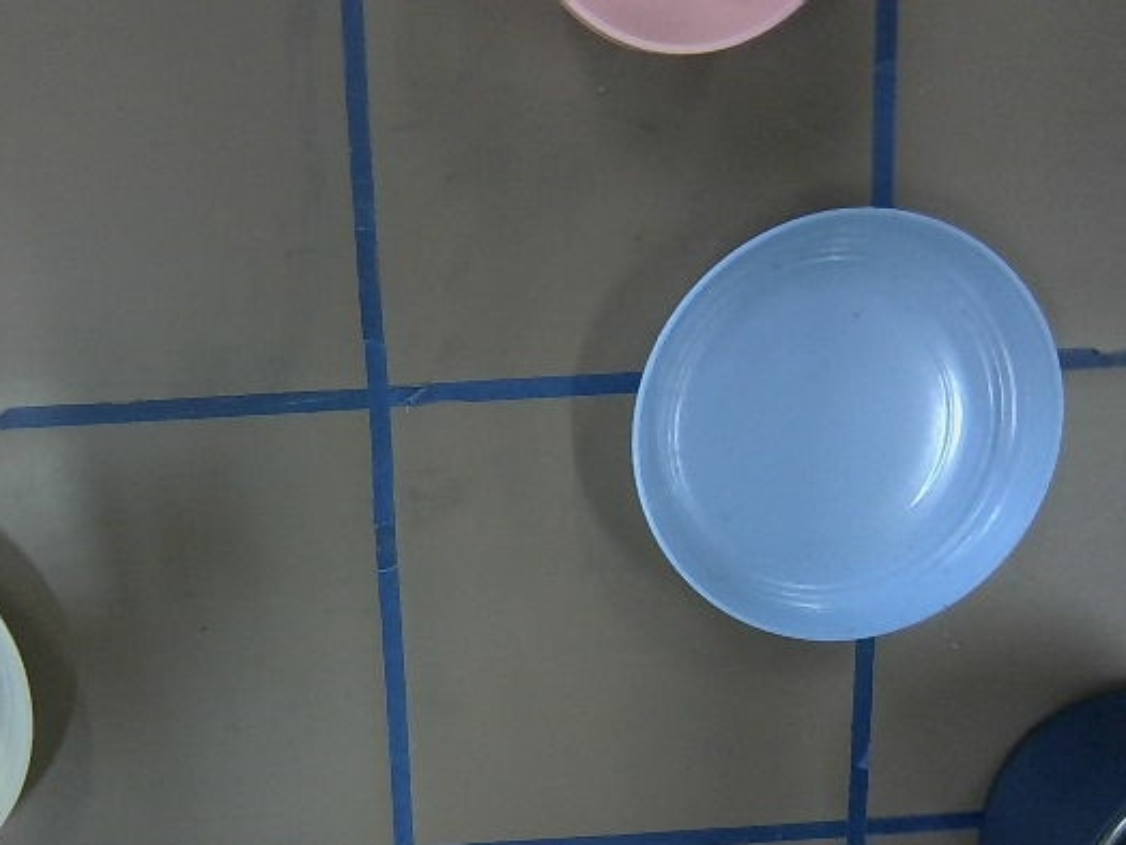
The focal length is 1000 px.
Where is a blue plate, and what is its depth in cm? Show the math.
Location: (852, 403)
Opposite edges: (690, 583), (1006, 266)
Apparent span = √((1006 − 690)² + (583 − 266)²) = 448 px
Physical span ≈ 19.9 cm
Distance = focal length × physical span / apparent span = 1000 × 19.9 / 448 = 44.4 cm
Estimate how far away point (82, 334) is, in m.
0.468
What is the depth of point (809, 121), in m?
0.456
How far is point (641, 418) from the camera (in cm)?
45.9
